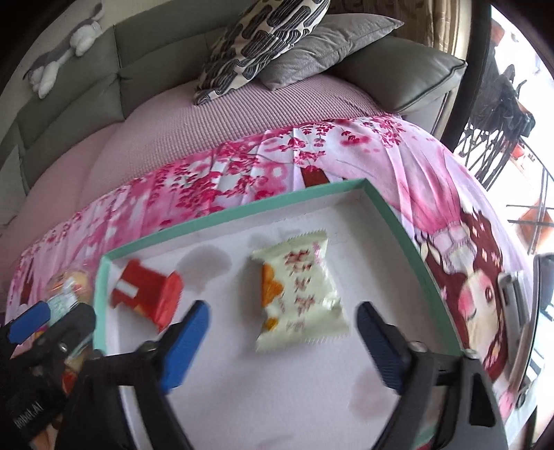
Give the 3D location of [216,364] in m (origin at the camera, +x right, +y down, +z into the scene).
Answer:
(-0.050, 0.093, 0.142)

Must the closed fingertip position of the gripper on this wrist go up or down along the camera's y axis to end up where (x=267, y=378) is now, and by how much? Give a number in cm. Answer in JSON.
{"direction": "down", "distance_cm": 6.2}

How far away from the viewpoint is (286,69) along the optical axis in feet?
1.088

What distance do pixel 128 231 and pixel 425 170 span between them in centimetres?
40.1

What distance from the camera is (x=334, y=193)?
19.7cm

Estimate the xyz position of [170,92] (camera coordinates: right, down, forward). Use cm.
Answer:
(-36.8, -50.5, 50.3)

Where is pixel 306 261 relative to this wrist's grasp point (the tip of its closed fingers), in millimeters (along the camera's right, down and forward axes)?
(18, -24, 30)

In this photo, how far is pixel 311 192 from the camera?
19.0 centimetres

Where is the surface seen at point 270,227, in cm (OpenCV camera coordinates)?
(-1.0, -1.6, 20.2)

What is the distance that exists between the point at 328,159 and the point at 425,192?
13.2 cm

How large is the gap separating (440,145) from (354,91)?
22.7 centimetres

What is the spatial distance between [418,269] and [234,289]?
6.10 inches

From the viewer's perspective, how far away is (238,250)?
19.2cm

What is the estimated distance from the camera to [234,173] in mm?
249

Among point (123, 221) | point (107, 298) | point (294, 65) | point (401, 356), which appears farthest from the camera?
point (294, 65)

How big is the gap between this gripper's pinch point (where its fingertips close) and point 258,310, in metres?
0.042

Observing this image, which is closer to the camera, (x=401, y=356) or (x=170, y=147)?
(x=401, y=356)

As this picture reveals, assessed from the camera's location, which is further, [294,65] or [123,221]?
[294,65]

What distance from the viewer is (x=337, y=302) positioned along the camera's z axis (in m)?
0.149

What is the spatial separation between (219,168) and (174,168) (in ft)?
0.264

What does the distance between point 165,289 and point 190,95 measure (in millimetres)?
489

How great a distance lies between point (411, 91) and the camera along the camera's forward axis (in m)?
0.301

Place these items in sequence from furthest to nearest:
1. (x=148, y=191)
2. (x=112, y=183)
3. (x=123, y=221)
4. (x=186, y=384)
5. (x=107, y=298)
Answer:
(x=112, y=183), (x=148, y=191), (x=123, y=221), (x=107, y=298), (x=186, y=384)

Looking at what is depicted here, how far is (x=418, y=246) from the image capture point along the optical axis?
0.181 m

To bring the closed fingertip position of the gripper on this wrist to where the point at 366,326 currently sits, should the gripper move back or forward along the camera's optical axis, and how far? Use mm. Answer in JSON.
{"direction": "back", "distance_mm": 39}

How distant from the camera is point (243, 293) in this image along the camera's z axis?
171 millimetres

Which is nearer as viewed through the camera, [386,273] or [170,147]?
[386,273]
